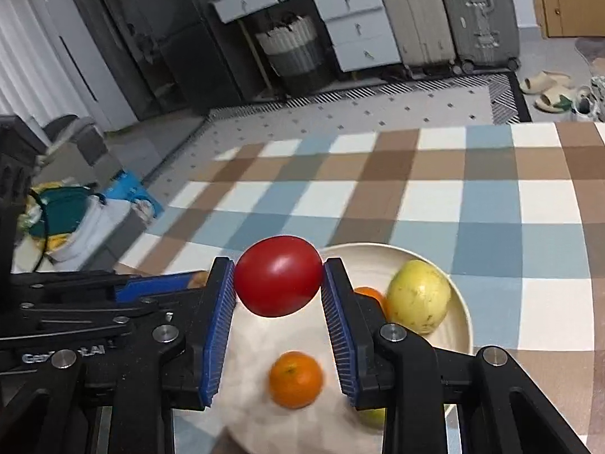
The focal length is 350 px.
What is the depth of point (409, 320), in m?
0.210
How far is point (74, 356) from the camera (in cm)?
6.4
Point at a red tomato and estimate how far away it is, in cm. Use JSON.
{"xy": [279, 283], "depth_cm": 11.5}
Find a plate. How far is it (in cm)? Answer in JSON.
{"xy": [460, 321], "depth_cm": 20.4}
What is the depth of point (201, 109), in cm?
242.2
